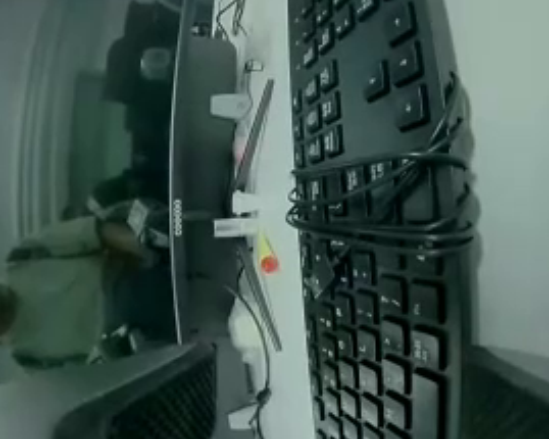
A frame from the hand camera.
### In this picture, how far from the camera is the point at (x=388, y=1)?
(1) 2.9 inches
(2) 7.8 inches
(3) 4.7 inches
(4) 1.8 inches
3

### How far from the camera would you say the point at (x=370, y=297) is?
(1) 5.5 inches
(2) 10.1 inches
1

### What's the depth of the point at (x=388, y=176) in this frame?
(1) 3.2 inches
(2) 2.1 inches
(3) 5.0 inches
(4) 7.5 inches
3

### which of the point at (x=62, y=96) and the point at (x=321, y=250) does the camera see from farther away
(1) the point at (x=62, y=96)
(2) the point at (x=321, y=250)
1

